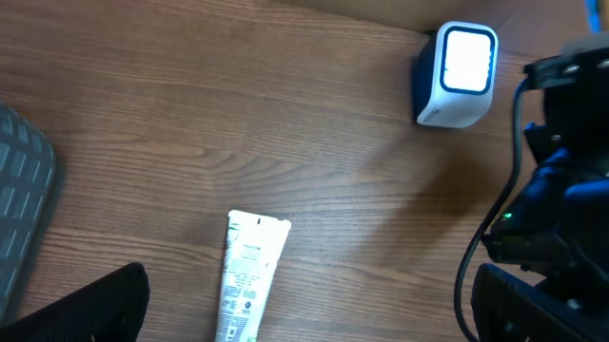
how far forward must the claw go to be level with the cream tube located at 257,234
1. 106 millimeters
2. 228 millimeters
2
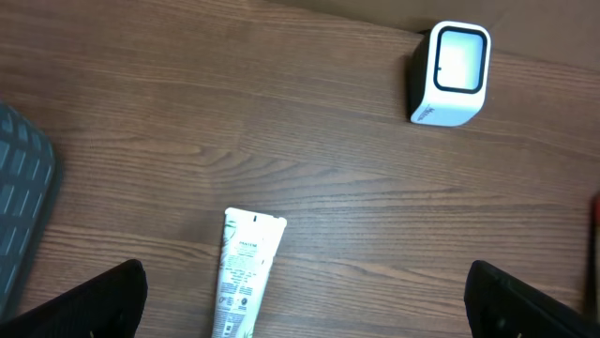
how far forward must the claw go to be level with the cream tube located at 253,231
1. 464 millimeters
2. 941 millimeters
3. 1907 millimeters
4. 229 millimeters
4
